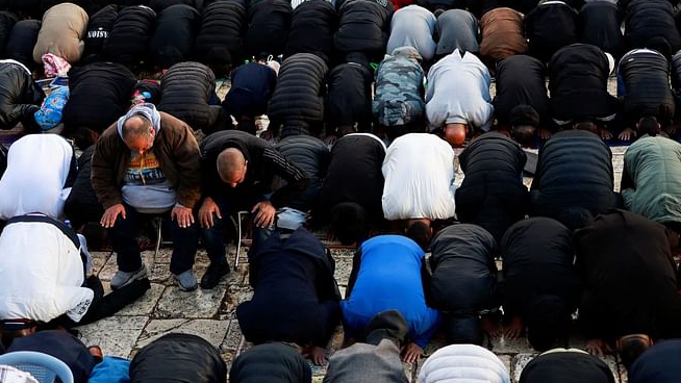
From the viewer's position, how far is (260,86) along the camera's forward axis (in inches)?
383

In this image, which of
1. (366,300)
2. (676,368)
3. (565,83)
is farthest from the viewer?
(565,83)

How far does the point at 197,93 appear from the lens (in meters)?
9.56

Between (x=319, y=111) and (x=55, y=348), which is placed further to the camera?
(x=319, y=111)

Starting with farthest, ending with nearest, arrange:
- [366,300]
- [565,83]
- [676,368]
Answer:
[565,83] > [366,300] > [676,368]

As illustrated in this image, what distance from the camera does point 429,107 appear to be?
30.5 ft

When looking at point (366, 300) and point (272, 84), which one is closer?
point (366, 300)

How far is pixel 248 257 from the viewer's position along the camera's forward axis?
25.7 ft

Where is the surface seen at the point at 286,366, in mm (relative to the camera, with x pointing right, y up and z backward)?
(-272, -894, -6064)

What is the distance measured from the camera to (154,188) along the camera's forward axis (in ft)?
25.2

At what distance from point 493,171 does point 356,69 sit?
2.15m

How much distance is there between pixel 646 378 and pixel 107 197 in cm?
364

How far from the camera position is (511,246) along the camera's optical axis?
712cm

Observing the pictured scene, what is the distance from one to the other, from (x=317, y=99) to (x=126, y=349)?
288cm

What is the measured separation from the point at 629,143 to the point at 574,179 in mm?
1745

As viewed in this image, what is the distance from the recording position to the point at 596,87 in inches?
364

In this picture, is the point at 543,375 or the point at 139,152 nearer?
the point at 543,375

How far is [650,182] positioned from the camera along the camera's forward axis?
7.80 metres

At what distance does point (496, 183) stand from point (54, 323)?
117 inches

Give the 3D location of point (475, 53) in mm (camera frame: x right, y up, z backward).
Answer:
(1182, 1209, -10313)

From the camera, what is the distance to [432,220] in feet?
26.3

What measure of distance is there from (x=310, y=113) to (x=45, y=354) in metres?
3.70

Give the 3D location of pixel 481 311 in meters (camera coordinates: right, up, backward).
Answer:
(0.84, -0.72, -7.05)
